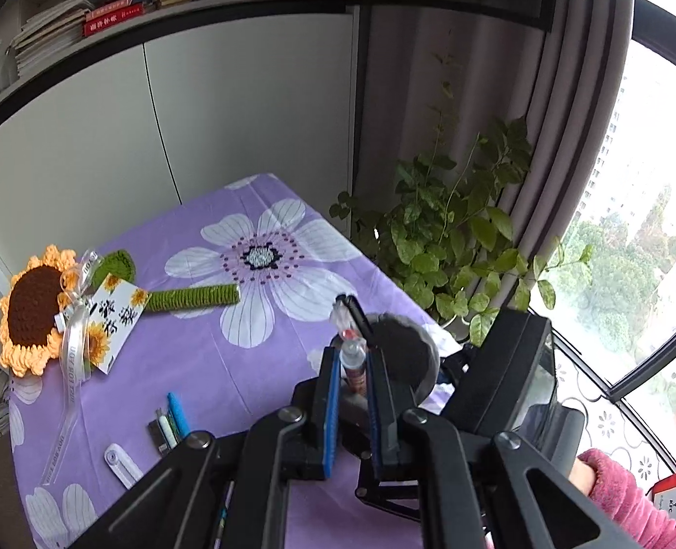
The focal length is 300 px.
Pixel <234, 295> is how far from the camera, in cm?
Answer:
32.2 centimeters.
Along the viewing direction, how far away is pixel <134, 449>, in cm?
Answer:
20.5 centimeters.
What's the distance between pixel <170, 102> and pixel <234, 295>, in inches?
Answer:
19.5 inches.
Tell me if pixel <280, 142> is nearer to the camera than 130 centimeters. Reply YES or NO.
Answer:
YES.
